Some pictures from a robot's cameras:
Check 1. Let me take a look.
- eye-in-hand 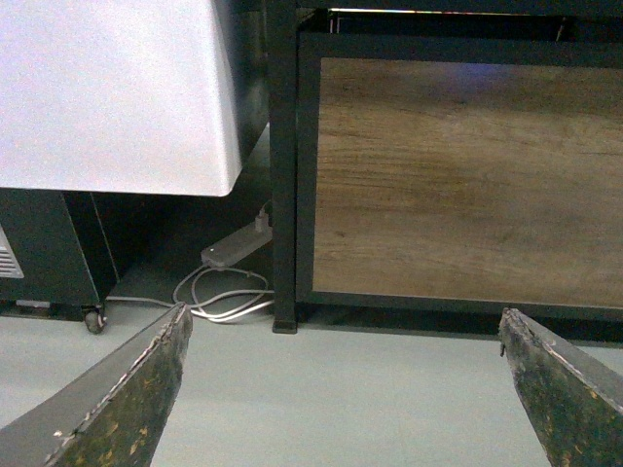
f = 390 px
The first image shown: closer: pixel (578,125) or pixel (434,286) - pixel (578,125)
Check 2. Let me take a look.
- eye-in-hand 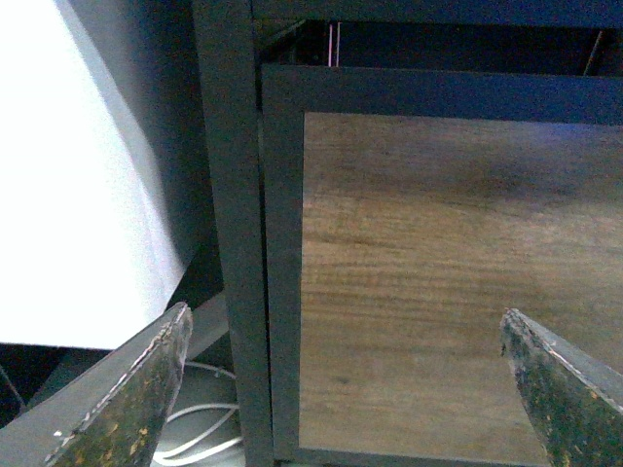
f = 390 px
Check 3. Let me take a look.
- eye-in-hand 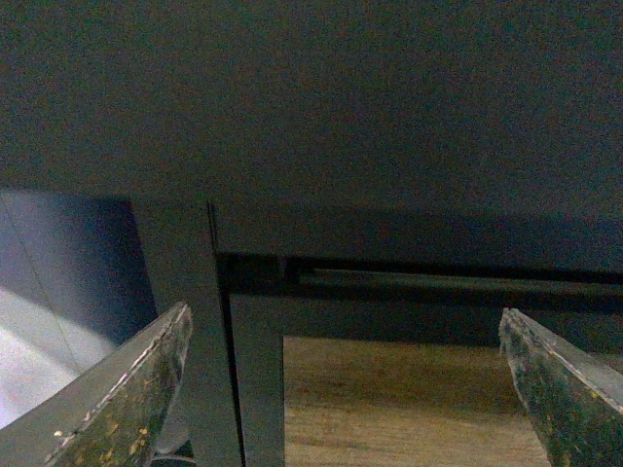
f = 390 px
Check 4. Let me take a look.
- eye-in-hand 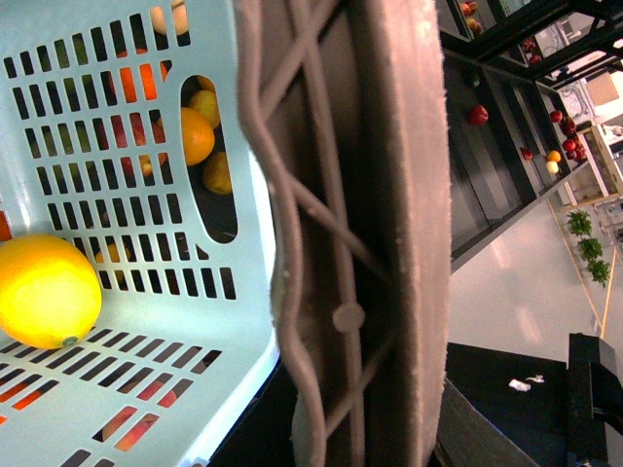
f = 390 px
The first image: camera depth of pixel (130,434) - 0.07 metres
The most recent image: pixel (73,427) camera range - 0.21 metres
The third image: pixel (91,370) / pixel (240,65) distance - 0.10 metres
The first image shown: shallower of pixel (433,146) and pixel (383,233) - pixel (433,146)
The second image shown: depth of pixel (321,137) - 0.25 metres
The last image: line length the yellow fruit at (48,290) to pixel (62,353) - 0.05 metres
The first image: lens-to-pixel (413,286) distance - 0.70 metres
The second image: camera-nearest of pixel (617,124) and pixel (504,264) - pixel (617,124)
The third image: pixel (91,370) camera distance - 0.07 metres
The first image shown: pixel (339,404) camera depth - 0.68 metres
